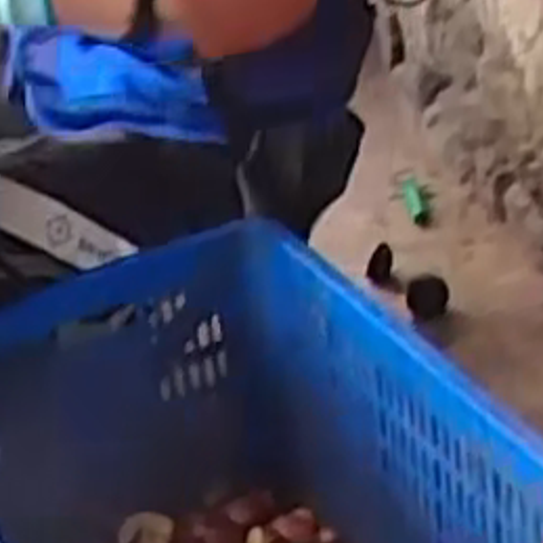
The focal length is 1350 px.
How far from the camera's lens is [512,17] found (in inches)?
64.79

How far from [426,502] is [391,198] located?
925 mm

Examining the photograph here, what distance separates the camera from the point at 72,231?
3.977ft

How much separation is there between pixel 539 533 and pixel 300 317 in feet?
1.353

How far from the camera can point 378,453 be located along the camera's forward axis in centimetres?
111.5

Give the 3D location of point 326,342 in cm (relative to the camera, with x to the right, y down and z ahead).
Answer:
(5.1, 6.7, 126.6)

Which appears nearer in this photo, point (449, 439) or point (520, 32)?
point (449, 439)

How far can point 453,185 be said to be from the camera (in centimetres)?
187.9

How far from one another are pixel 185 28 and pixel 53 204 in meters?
0.204

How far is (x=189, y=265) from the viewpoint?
1274 millimetres

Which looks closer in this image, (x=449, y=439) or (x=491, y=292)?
(x=449, y=439)

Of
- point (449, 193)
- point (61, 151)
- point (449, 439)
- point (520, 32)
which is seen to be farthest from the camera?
point (449, 193)

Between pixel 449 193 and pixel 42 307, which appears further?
pixel 449 193

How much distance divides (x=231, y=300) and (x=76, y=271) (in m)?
0.162

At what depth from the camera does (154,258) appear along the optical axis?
125.5 centimetres

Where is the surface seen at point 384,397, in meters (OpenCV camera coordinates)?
(0.090, 0.100, 1.083)

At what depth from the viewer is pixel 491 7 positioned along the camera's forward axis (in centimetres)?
171.5

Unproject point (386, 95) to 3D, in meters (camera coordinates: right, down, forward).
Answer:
(0.165, -0.253, 2.021)

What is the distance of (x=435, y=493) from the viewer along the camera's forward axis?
1.043m

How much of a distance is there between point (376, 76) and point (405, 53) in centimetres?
5.3

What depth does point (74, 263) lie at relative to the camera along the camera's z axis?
4.017 ft

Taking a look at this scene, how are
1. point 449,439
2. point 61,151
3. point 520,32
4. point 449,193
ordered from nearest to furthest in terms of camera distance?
point 449,439 → point 61,151 → point 520,32 → point 449,193

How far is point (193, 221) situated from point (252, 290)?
0.294ft
